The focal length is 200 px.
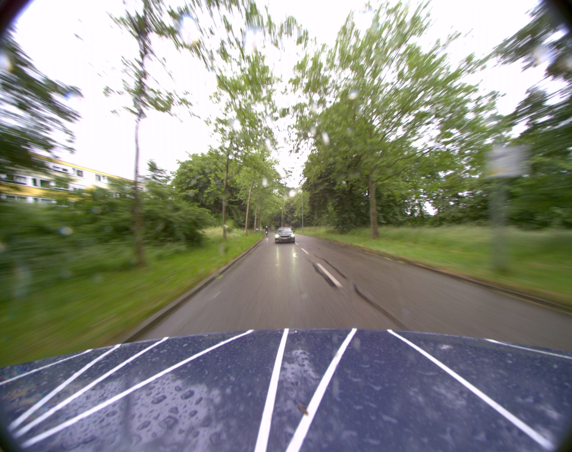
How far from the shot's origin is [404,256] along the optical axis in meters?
8.85

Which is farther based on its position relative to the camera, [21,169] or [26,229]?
[26,229]

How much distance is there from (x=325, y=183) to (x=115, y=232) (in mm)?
20857

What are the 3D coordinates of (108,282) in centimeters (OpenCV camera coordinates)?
(-502, 152, 564)

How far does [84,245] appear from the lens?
7830 mm

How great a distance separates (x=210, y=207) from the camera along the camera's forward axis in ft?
142

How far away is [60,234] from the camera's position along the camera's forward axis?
7597 mm

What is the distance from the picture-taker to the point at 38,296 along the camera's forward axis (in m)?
4.39

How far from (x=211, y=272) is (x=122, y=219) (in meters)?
5.28

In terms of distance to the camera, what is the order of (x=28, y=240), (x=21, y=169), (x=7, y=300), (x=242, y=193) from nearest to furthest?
(x=7, y=300), (x=21, y=169), (x=28, y=240), (x=242, y=193)

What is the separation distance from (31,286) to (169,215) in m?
6.61

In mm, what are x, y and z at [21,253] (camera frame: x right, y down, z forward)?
(-7299, 682, 5525)

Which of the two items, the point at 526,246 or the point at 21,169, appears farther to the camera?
the point at 526,246

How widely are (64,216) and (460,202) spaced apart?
39427mm

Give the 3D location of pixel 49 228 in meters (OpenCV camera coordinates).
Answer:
(-8.94, -0.01, 7.57)

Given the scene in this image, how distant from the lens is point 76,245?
769 cm

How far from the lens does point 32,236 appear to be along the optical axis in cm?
682

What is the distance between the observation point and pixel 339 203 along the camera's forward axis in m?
27.2

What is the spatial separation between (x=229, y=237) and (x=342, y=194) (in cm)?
1395

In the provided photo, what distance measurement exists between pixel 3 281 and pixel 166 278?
3398 mm

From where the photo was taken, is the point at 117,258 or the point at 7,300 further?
the point at 117,258

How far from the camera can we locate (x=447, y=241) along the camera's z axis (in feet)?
33.7

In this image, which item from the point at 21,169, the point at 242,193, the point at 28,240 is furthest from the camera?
the point at 242,193
